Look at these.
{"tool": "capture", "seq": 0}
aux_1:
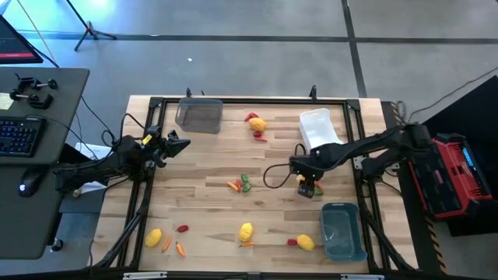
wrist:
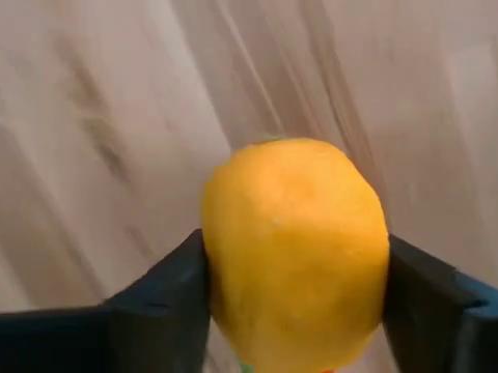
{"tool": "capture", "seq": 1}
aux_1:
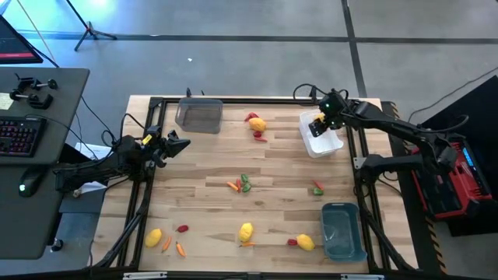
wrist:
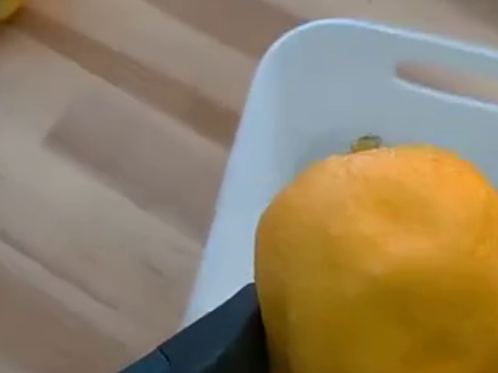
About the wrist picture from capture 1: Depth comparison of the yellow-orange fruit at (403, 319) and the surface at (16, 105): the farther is the surface at (16, 105).
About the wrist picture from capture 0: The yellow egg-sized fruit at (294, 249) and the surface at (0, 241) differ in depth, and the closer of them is the yellow egg-sized fruit at (294, 249).
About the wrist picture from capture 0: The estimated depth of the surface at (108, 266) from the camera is 0.173 m.
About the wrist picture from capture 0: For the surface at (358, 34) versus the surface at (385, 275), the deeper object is the surface at (358, 34).
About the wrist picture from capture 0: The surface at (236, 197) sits 0.087 m from the camera.
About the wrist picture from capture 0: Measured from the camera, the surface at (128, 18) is 0.143 m away.
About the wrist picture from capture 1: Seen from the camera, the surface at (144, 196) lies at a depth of 0.255 m.
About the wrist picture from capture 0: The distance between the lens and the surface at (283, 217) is 0.082 m.
